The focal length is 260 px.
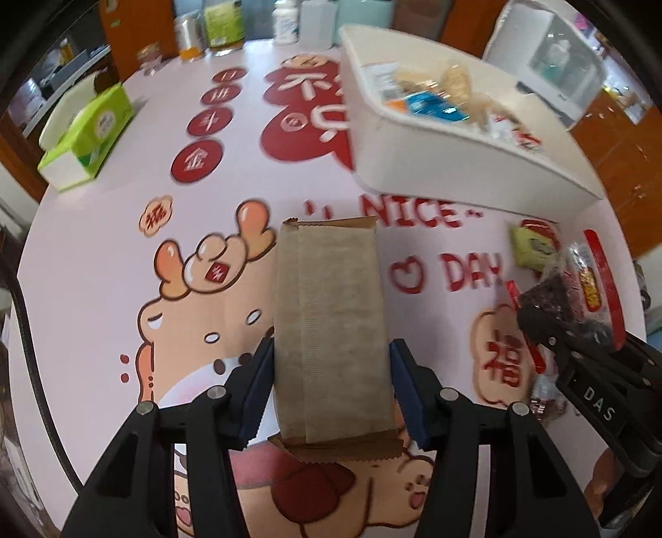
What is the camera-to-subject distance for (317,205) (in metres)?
0.193

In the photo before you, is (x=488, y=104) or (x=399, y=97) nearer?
(x=399, y=97)

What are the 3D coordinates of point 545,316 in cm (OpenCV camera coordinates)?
(13.7, 2.3, 11.7)

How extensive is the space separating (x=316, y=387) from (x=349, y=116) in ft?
0.788

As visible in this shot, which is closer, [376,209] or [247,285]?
[247,285]

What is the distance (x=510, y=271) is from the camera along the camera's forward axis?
7.60 inches

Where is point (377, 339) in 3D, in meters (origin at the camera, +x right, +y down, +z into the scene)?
(0.021, 0.026, 0.107)

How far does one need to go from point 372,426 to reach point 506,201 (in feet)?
0.765

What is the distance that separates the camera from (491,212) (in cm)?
21.4

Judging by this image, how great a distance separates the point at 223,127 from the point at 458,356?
307 mm

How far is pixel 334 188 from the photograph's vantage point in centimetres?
20.0

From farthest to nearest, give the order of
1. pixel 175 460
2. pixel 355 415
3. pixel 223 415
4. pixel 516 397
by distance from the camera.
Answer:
1. pixel 516 397
2. pixel 175 460
3. pixel 355 415
4. pixel 223 415

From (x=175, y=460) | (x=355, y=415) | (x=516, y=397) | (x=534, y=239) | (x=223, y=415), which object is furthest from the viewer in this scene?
(x=534, y=239)

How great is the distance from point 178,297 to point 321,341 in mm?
117

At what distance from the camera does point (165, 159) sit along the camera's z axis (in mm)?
200

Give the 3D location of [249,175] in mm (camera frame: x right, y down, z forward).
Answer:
(-68, -90, 198)

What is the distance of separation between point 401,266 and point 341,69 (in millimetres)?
273

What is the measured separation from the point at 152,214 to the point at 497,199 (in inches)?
12.46

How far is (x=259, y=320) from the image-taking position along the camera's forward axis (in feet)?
0.524

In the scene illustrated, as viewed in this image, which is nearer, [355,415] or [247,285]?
[355,415]

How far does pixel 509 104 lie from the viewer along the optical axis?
26.8 centimetres

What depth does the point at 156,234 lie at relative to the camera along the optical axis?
0.172 m

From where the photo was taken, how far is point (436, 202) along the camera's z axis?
0.680ft
